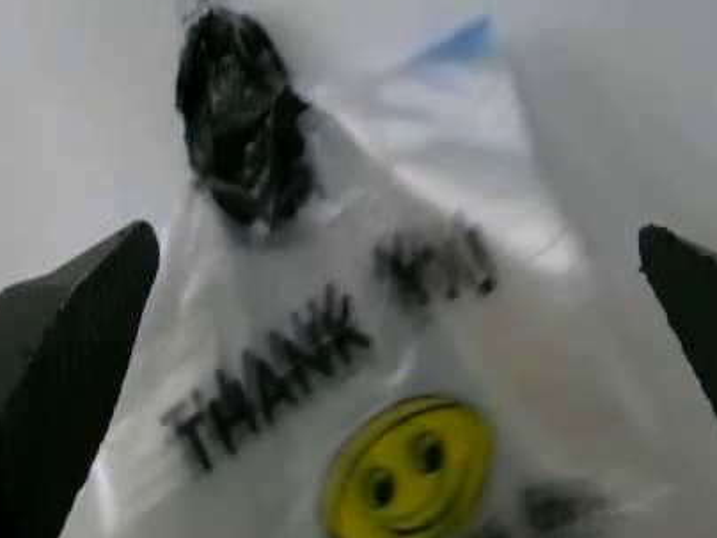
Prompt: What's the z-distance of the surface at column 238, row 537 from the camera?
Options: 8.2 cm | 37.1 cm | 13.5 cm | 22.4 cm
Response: 37.1 cm

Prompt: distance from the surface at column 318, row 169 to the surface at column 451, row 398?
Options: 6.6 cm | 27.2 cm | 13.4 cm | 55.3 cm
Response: 13.4 cm

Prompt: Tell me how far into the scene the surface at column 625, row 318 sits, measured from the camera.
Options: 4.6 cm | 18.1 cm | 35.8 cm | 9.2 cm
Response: 35.8 cm

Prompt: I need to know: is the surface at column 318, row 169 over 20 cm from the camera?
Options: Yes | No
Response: Yes

